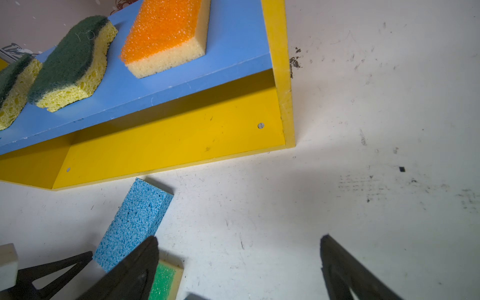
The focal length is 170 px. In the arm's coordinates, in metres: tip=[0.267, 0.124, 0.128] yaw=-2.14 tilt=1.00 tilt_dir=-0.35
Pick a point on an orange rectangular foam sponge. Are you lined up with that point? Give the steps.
Orange rectangular foam sponge: pixel (165, 41)
Going straight down, the gripper lands at: (271, 242)
Error right in the picture ≈ -0.040 m
Error up in the picture ≈ 0.125 m
Picture right, in the arm's axes = (cos(yaw), sin(yaw)) = (cos(-2.14), sin(-2.14)) = (-0.539, -0.842)
Picture up, in the arm's axes = (-sin(yaw), cos(yaw)) = (0.842, -0.539)
Move = error right * picture right + error up * picture up = -0.040 * (-0.539, -0.842) + 0.125 * (0.842, -0.539) = (0.127, -0.034) m
Target = tip + move = (0.267, 0.124) + (0.127, -0.034) = (0.394, 0.090) m
Distance to move = sqrt(0.127^2 + (-0.034)^2) = 0.131 m
Lined up (within 0.02 m)? 0.131 >= 0.02, so no
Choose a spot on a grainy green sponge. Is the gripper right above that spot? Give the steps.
Grainy green sponge: pixel (70, 75)
Going straight down, the gripper lands at: (271, 242)
Error right in the picture ≈ -0.149 m
Error up in the picture ≈ 0.131 m
Picture right, in the arm's axes = (cos(yaw), sin(yaw)) = (cos(-2.14), sin(-2.14)) = (-0.539, -0.842)
Picture up, in the arm's axes = (-sin(yaw), cos(yaw)) = (0.842, -0.539)
Move = error right * picture right + error up * picture up = -0.149 * (-0.539, -0.842) + 0.131 * (0.842, -0.539) = (0.191, 0.055) m
Target = tip + move = (0.267, 0.124) + (0.191, 0.055) = (0.458, 0.179) m
Distance to move = sqrt(0.191^2 + 0.055^2) = 0.199 m
Lined up (within 0.02 m)? 0.199 >= 0.02, so no
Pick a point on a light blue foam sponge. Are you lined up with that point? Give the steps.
Light blue foam sponge: pixel (135, 223)
Going straight down, the gripper lands at: (271, 242)
Error right in the picture ≈ -0.196 m
Error up in the picture ≈ 0.026 m
Picture right, in the arm's axes = (cos(yaw), sin(yaw)) = (cos(-2.14), sin(-2.14)) = (-0.539, -0.842)
Picture up, in the arm's axes = (-sin(yaw), cos(yaw)) = (0.842, -0.539)
Move = error right * picture right + error up * picture up = -0.196 * (-0.539, -0.842) + 0.026 * (0.842, -0.539) = (0.128, 0.151) m
Target = tip + move = (0.267, 0.124) + (0.128, 0.151) = (0.395, 0.275) m
Distance to move = sqrt(0.128^2 + 0.151^2) = 0.198 m
Lined up (within 0.02 m)? 0.198 >= 0.02, so no
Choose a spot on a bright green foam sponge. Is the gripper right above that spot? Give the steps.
Bright green foam sponge: pixel (164, 291)
Going straight down, the gripper lands at: (271, 242)
Error right in the picture ≈ -0.125 m
Error up in the picture ≈ -0.044 m
Picture right, in the arm's axes = (cos(yaw), sin(yaw)) = (cos(-2.14), sin(-2.14)) = (-0.539, -0.842)
Picture up, in the arm's axes = (-sin(yaw), cos(yaw)) = (0.842, -0.539)
Move = error right * picture right + error up * picture up = -0.125 * (-0.539, -0.842) + (-0.044) * (0.842, -0.539) = (0.030, 0.129) m
Target = tip + move = (0.267, 0.124) + (0.030, 0.129) = (0.297, 0.253) m
Distance to move = sqrt(0.030^2 + 0.129^2) = 0.132 m
Lined up (within 0.02 m)? 0.132 >= 0.02, so no
